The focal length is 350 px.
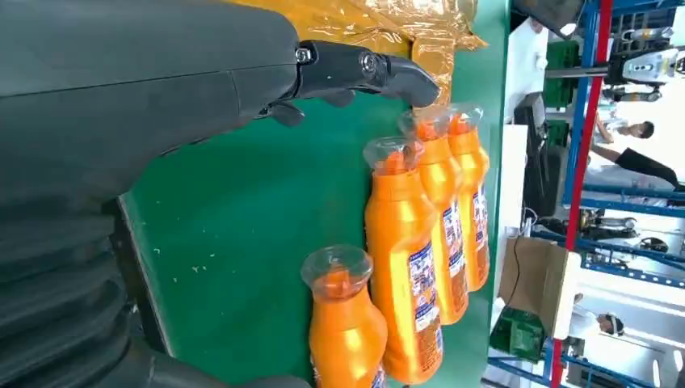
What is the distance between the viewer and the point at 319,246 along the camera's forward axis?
13.35 inches

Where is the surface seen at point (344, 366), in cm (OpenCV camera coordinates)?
(-0.3, 15.5, 31.5)

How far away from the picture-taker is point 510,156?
87.2 cm

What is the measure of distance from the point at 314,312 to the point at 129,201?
0.623 feet

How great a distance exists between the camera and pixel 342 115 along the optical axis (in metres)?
0.34

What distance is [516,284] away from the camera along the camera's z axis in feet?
3.44

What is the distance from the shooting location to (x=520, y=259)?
105.4 centimetres

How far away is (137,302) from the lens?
204 mm

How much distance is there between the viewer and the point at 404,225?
1.208ft

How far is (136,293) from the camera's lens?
7.98 inches

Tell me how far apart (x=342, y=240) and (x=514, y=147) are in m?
0.68

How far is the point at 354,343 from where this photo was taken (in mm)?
315

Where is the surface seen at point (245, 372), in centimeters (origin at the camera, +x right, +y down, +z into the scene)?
(-8.3, 14.2, 27.8)

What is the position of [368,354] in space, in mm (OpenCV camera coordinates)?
(19, 148, 322)
